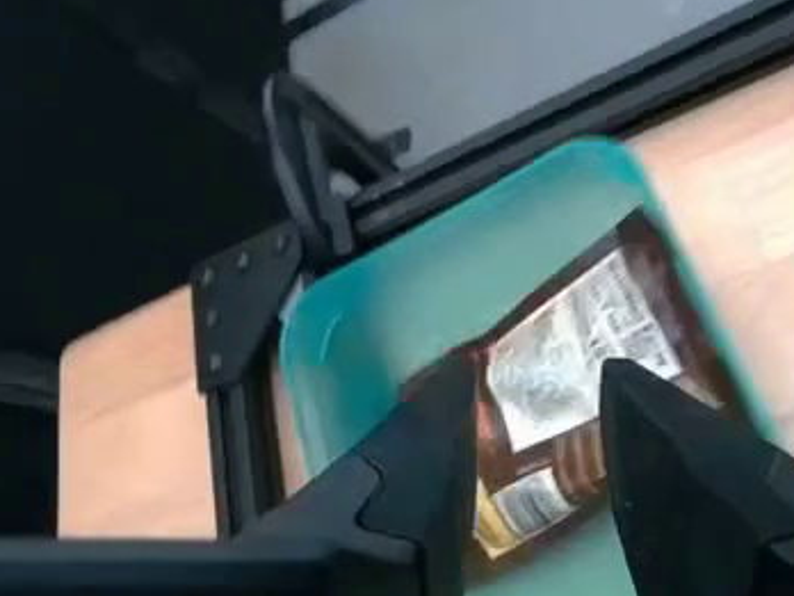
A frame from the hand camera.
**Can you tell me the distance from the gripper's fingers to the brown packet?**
10.0 centimeters.

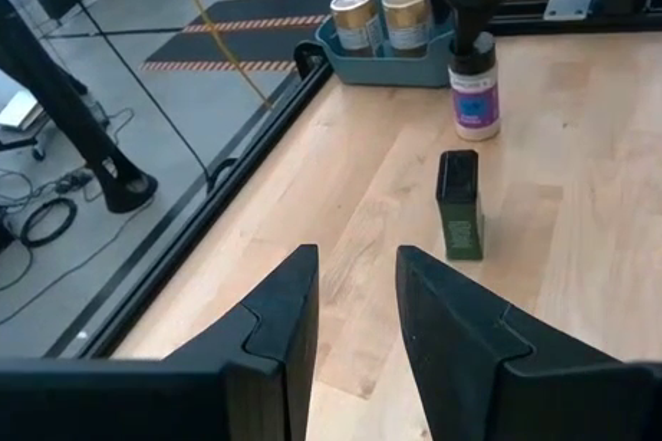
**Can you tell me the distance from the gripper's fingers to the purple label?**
41.7 centimeters.

